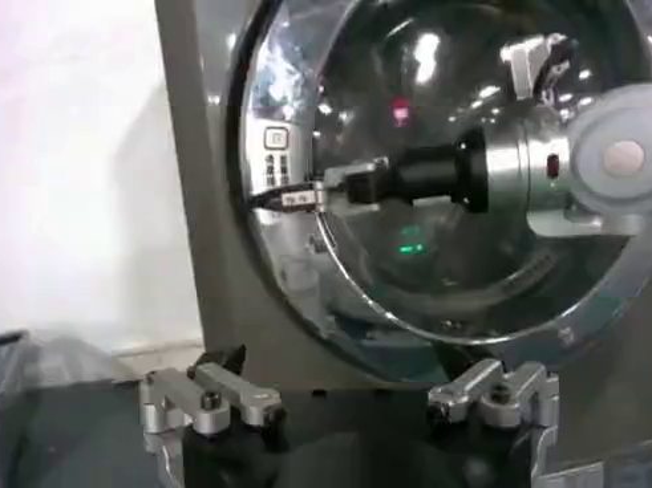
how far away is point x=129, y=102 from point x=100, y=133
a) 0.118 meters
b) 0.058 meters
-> a
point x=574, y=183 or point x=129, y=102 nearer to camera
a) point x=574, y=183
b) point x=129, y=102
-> a
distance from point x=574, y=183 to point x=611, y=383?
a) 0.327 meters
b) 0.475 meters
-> b
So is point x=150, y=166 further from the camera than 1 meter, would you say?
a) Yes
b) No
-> a
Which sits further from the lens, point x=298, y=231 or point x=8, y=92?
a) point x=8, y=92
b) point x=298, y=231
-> a
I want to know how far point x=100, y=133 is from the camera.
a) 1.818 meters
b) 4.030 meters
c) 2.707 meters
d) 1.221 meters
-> d
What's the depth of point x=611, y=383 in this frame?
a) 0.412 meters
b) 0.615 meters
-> b
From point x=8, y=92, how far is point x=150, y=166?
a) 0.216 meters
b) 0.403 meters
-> b
